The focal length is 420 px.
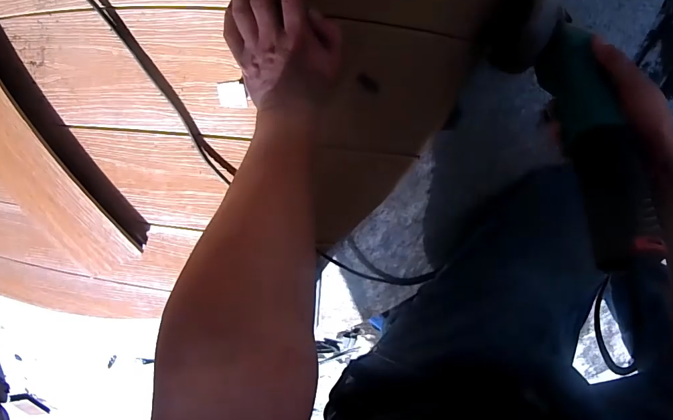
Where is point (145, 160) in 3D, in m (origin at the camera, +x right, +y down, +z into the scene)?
(-0.246, -0.060, 0.488)

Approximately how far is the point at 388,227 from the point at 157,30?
0.400 m

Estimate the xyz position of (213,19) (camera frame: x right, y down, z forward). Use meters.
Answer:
(-0.129, -0.187, 0.372)

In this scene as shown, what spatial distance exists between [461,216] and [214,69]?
0.381 m

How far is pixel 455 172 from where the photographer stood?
20.37 inches

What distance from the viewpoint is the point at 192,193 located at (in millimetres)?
517

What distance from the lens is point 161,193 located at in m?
0.518

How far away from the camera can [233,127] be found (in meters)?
0.455

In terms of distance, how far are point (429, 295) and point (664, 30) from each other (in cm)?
53.6

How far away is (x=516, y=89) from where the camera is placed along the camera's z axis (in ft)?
1.443

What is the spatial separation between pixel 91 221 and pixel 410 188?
17.80 inches

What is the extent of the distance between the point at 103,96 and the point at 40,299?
1.837ft

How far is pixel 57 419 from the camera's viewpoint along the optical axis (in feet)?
5.581

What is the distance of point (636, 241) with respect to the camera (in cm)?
20.9

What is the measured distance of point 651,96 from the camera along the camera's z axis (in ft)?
0.786

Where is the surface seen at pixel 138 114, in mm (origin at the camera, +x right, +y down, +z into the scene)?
(-237, -108, 441)

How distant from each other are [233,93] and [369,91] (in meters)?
0.147

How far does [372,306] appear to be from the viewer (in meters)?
0.711
